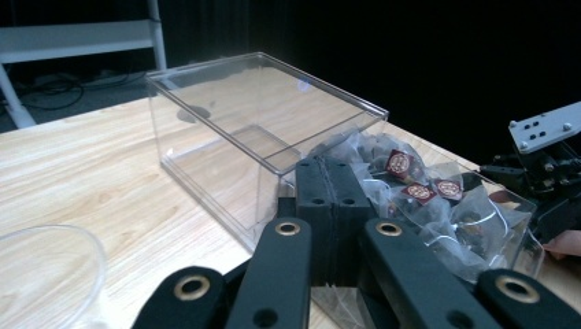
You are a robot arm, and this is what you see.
Q: Given pixel column 518, row 133 and pixel column 215, row 133, return the one closer to the camera. Return JSON.
A: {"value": "pixel column 215, row 133"}
Q: camera distance: pixel column 199, row 224 less than pixel column 403, row 167? Return JSON.
A: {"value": false}
Q: What is the Euclidean distance between pixel column 317, row 99 and pixel column 215, row 133, in centimeters? Return JSON.
A: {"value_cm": 15.0}
Q: Estimate how far from the lens pixel column 506, row 161 is. Report lengths in centimeters. Return JSON.
A: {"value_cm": 34.1}
Q: Can you tell how far pixel column 104, row 91 is from the camera, in centimeters? Return JSON.
A: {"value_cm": 168.3}
Q: How far is pixel column 317, row 99 from me, looking through this camera, in centimeters? Return JSON.
A: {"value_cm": 34.5}
Q: Not the pixel distance, the real one: how far is pixel column 403, row 167 from pixel column 199, row 224, in centimeters? Return JSON.
A: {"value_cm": 19.8}
